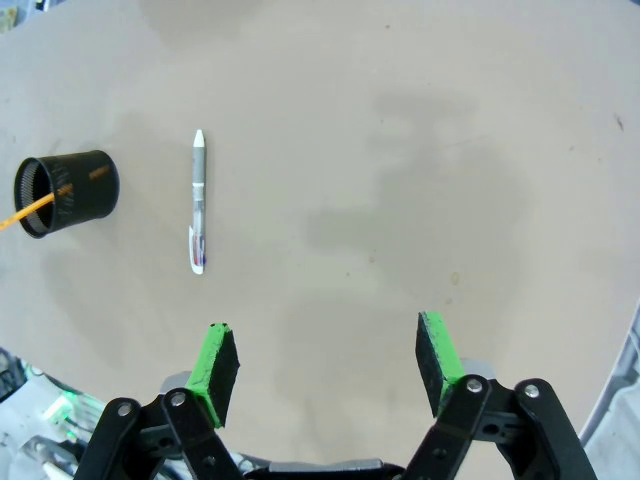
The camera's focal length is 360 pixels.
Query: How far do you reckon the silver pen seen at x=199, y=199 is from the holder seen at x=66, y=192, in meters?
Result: 0.136 m
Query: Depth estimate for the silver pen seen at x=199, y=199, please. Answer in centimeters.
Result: 33.7 cm
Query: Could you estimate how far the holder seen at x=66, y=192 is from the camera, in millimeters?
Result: 285 mm
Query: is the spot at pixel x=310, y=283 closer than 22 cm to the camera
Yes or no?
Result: No
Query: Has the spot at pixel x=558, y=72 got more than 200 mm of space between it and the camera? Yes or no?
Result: Yes
